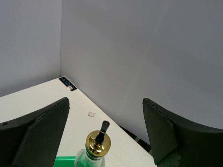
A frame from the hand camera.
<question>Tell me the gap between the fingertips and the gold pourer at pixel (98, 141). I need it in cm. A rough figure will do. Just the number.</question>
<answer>5</answer>
